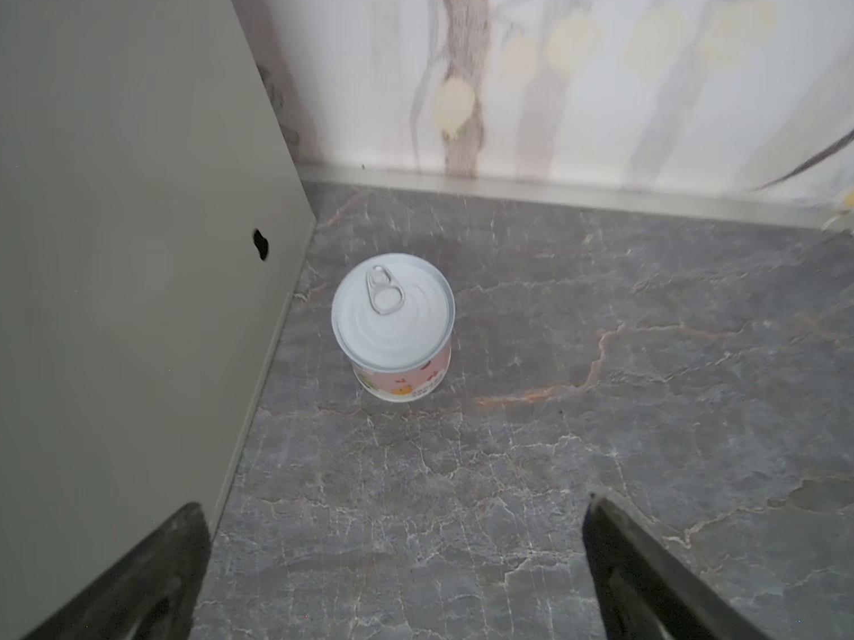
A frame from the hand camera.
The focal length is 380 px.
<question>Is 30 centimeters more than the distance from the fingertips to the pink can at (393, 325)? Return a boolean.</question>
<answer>true</answer>
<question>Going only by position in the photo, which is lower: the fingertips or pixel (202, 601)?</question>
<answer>pixel (202, 601)</answer>
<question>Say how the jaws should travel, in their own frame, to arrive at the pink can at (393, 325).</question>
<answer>right 0.2 centimeters, then down 2.5 centimeters, then forward 14.0 centimeters</answer>
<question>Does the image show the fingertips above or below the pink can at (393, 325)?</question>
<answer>below</answer>
